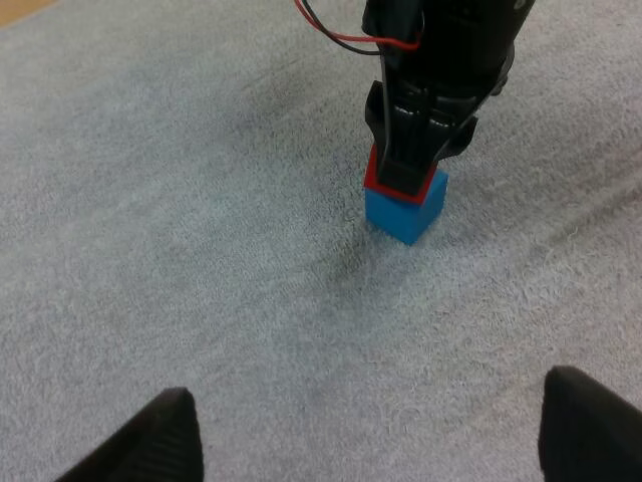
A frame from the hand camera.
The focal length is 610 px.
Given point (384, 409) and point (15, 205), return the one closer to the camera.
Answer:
point (384, 409)
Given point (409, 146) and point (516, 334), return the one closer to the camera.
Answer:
point (409, 146)
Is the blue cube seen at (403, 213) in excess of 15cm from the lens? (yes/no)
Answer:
yes
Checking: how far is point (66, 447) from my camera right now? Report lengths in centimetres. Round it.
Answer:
33cm
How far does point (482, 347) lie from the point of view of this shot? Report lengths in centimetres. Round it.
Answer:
34cm
